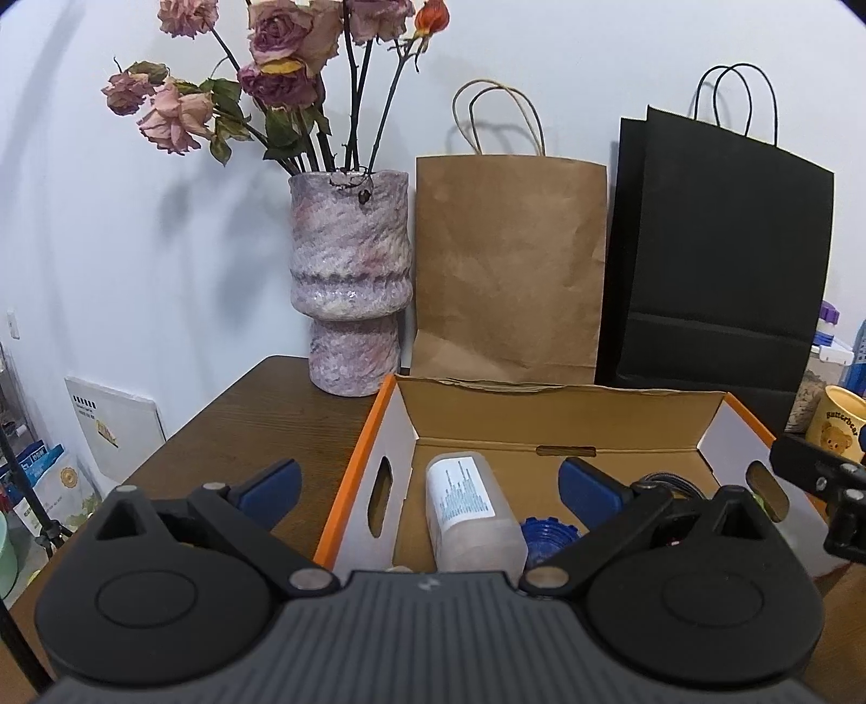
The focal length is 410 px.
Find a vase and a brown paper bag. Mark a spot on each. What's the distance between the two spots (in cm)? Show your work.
Vase: pixel (350, 238), depth: about 36.2 cm
Brown paper bag: pixel (509, 233), depth: about 39.2 cm
Offset across the image: about 15.6 cm
Depth offset = 39.2 - 36.2 = 3.0 cm
Straight-line distance = sqrt(offset across the image^2 + depth offset^2) = sqrt(15.6^2 + 3.0^2) = 15.9 cm
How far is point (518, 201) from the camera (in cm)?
38.0
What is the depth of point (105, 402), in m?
0.727
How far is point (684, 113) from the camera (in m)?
0.342
